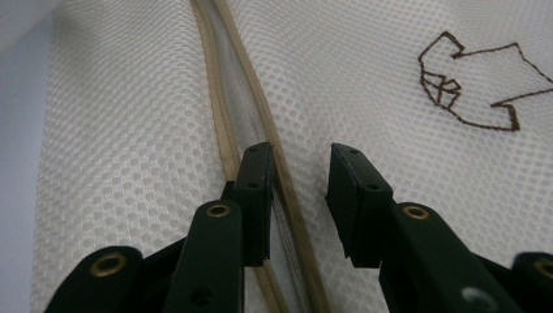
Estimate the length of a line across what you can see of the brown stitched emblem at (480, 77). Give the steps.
Physical span ~ 4.9 cm
Endpoints: (436, 39), (513, 106)
Apparent span = sqrt((513 - 436)**2 + (106 - 39)**2) = 102 px
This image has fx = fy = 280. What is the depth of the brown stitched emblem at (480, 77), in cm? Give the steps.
Depth = focal length * physical span / apparent span = 280 * 4.9 / 102 = 13.5 cm
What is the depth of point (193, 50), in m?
0.123
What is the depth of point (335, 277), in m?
0.083
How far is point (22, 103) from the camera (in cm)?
12.6
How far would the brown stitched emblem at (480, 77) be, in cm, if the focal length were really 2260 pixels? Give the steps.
Depth = focal length * physical span / apparent span = 2260 * 4.9 / 102 = 108.6 cm
